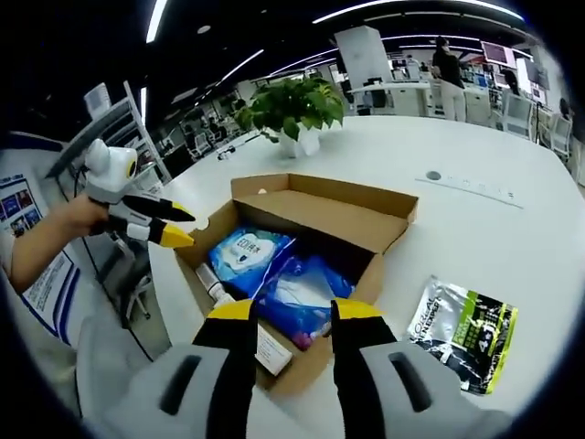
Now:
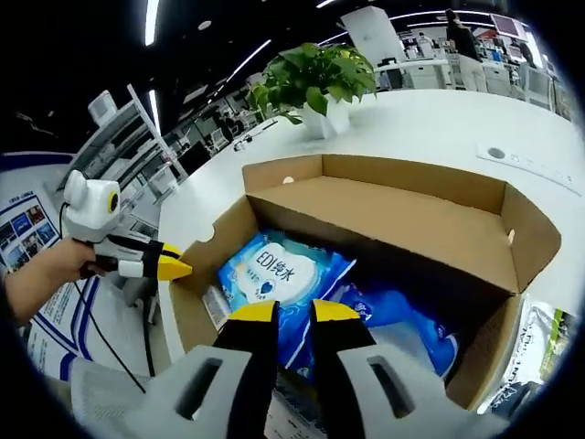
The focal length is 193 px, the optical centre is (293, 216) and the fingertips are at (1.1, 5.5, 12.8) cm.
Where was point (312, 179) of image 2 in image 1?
[280, 191]
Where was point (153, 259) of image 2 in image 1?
[159, 226]
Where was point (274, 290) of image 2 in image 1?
[248, 259]
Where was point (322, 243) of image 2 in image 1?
[279, 231]
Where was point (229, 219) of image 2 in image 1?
[220, 215]
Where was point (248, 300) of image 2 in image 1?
[231, 267]
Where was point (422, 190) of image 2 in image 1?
[357, 203]
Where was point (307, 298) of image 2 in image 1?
[267, 262]
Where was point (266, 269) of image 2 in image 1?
[243, 248]
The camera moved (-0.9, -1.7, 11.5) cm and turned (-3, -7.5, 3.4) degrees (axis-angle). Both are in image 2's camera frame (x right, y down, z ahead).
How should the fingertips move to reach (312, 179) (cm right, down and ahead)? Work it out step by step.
Same point in image 1: (280, 191)
Lens distortion: small
Corrected for the turn = (280, 191) rotated by (3, 7.5, -3.4) degrees = (304, 181)
Disparity in x = 304 - 312 = -8 px, too small to triangulate
Depth by eye ≈ 30.6 cm
Right of the camera = (x - centre x) * depth / focal length = (312 - 293) * 30.6 / 193 = 3.0 cm
Down from the camera = (y - centre y) * depth / focal length = (179 - 216) * 30.6 / 193 = -5.9 cm
From the fingertips = (right, down, depth) - fingertips = (3.0, -5.9, 30.6) - (1.1, 5.5, 12.8) = (1.9, -11.4, 17.8) cm
Between the fingers? no
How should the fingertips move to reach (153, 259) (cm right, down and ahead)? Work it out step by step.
Same point in image 1: (159, 226)
Lens distortion: too large to triangulate
Depth by eye ≈ 17.4 cm
Right of the camera ≈ -16.1 cm
Down from the camera ≈ 4.9 cm
From the fingertips = (right, down, depth) - fingertips = (-16.1, 4.9, 17.4) - (1.1, 5.5, 12.8) = (-17.2, -0.6, 4.6) cm
Between the fingers? no
